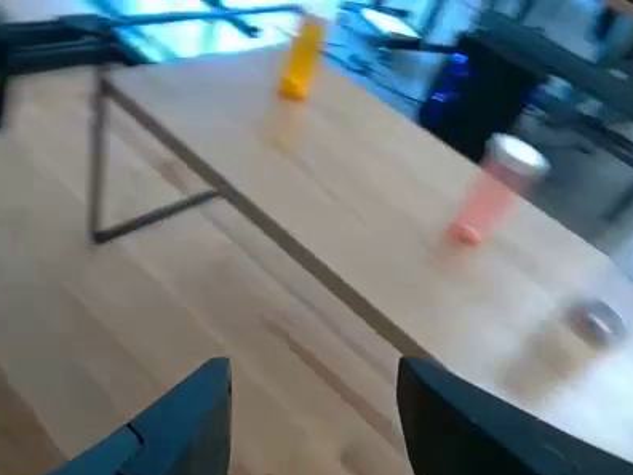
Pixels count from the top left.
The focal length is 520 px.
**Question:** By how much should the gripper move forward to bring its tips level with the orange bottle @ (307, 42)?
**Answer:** Approximately 292 mm.

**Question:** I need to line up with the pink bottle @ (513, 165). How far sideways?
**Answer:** Right: 116 mm.

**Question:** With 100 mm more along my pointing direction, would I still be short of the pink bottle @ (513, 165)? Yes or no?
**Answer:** Yes.

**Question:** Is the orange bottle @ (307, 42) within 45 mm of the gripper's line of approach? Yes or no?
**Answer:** No.

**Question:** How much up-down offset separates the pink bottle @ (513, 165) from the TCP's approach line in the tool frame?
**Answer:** Up: 21 mm.

